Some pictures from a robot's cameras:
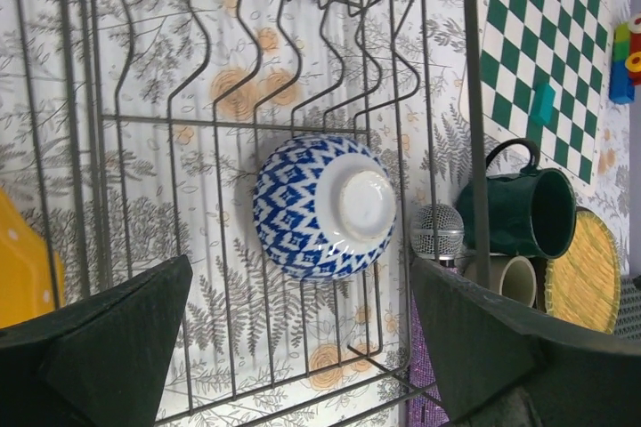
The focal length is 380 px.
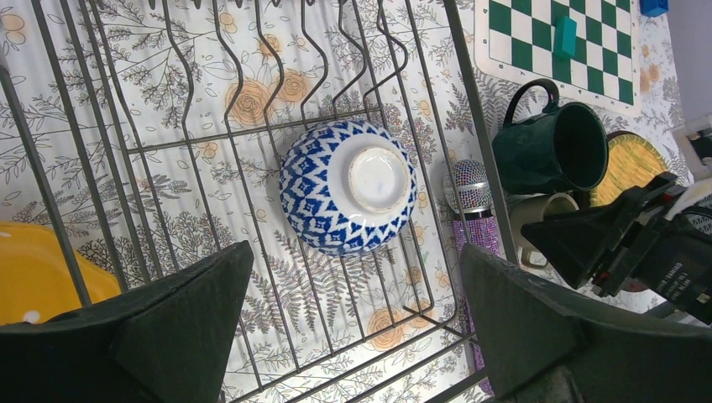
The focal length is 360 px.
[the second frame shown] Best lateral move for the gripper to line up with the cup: right.
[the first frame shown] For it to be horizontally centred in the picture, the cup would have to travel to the left.
